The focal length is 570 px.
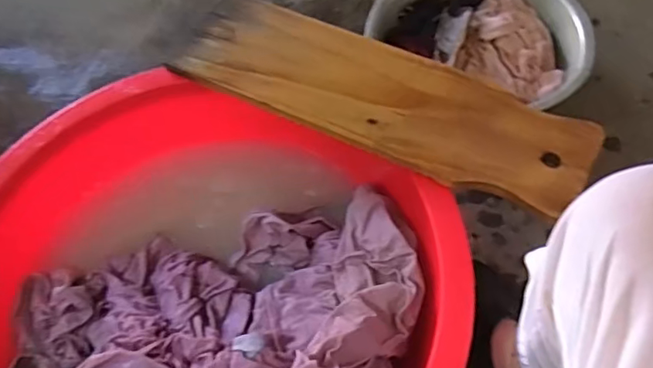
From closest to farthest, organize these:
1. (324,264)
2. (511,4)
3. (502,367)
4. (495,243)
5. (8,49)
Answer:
(502,367) < (324,264) < (495,243) < (511,4) < (8,49)

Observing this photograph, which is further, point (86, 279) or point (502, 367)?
point (86, 279)

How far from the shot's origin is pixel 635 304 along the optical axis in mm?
360

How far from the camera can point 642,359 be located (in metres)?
0.347

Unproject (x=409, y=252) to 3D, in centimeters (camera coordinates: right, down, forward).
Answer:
(10.5, 8.6, 70.8)

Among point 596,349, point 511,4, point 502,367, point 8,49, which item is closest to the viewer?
point 596,349

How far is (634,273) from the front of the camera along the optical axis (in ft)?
1.192

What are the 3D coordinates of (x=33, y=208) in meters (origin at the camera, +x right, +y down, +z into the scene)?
(-0.423, 0.035, 0.836)

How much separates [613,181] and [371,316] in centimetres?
32.5

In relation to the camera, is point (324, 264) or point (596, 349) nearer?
point (596, 349)

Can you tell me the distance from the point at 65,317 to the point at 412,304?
0.461 meters

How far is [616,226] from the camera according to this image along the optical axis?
379mm

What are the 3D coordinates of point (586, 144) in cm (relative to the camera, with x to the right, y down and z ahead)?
(33.1, -5.1, 70.5)

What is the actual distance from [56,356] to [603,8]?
107.8 centimetres

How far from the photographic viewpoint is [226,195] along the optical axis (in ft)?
2.912

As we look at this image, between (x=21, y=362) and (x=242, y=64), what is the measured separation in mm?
500

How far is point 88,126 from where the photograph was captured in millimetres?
853

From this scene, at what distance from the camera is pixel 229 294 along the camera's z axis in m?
0.777

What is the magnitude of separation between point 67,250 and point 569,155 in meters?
0.734

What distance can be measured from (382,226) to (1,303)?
53.3 centimetres

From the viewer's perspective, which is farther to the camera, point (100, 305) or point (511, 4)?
point (511, 4)

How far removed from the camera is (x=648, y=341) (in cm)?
34.7

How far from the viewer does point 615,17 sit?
3.400ft
